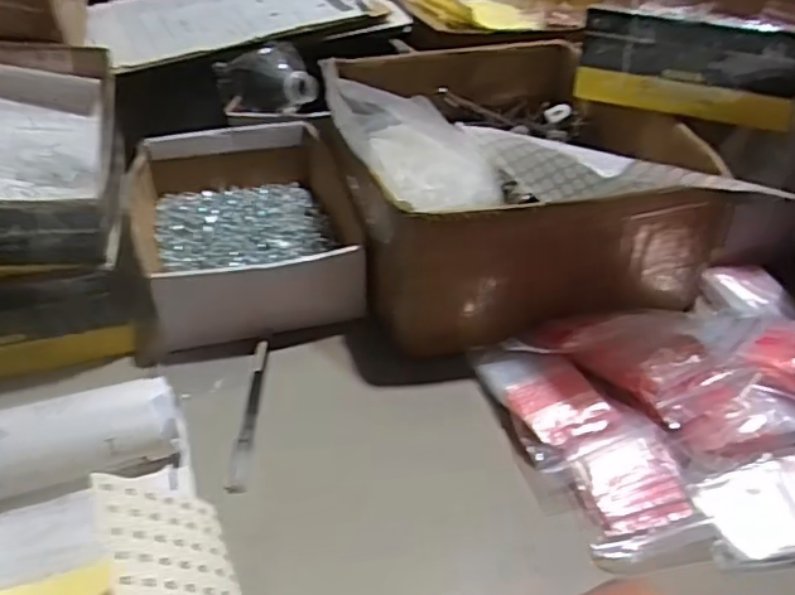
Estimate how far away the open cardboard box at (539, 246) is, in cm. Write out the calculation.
Edges: (339, 172), (729, 172)
Real size across the view ≈ 34.3 cm
Size in the image = 729 − 339 = 390 px
Focal length ≈ 710 px
Depth = focal length × real size ÷ size in the image = 710 × 34.3 ÷ 390 = 62.4 cm
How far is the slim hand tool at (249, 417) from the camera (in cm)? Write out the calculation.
Edges: (260, 341), (235, 493)
Real size across the view ≈ 10.2 cm
Size in the image = √((260 − 235)² + (493 − 341)²) = 154 px
Depth = focal length × real size ÷ size in the image = 710 × 10.2 ÷ 154 = 47.0 cm
